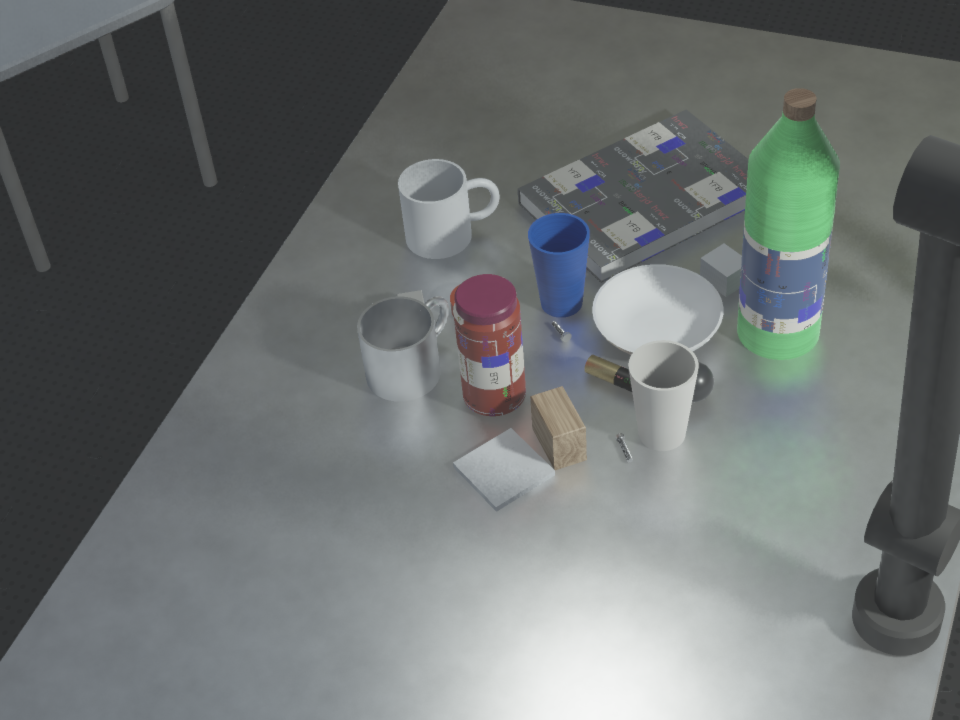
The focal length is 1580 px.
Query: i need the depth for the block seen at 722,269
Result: That's 1.74 meters.
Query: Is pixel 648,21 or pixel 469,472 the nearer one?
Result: Pixel 469,472 is closer to the camera.
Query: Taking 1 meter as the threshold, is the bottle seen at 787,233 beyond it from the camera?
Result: yes
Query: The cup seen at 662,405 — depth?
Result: The depth is 1.54 meters.
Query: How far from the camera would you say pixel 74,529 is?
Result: Roughly 2.63 meters.
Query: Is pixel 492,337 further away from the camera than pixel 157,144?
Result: no
